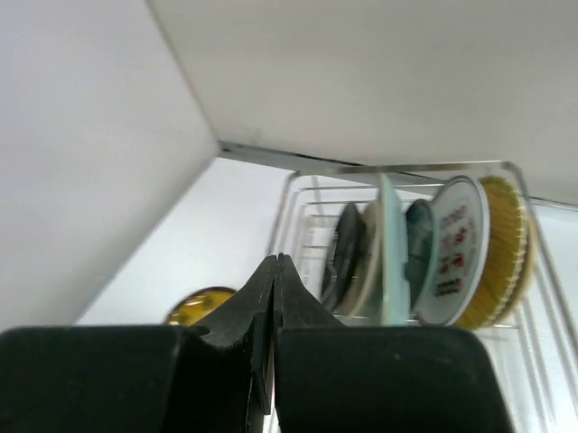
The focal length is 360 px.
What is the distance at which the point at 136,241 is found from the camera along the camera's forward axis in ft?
2.251

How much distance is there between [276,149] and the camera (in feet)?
2.441

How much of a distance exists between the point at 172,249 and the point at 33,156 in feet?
0.811

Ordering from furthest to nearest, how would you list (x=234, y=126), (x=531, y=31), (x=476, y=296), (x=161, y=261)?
1. (x=234, y=126)
2. (x=161, y=261)
3. (x=531, y=31)
4. (x=476, y=296)

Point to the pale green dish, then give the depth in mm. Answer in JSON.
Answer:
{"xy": [390, 244], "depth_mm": 349}

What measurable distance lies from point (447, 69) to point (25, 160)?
593 mm

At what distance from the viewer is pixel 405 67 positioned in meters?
0.496

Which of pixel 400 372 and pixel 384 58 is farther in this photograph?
pixel 384 58

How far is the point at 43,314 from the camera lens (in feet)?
1.862

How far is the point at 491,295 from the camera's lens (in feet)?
1.042

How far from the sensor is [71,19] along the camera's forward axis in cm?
50.2

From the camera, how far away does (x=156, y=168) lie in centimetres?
68.5

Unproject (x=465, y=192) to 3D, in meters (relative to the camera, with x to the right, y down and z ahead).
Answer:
(0.189, -0.029, 0.384)

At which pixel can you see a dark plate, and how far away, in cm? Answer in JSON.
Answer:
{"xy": [348, 257], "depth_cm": 38.1}

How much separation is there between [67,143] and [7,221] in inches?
5.41

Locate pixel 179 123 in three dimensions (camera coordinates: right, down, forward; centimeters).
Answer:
(-22.1, -19.1, 70.6)

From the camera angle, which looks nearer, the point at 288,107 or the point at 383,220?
the point at 383,220

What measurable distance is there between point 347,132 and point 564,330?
0.419m

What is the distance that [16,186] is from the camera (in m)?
0.493
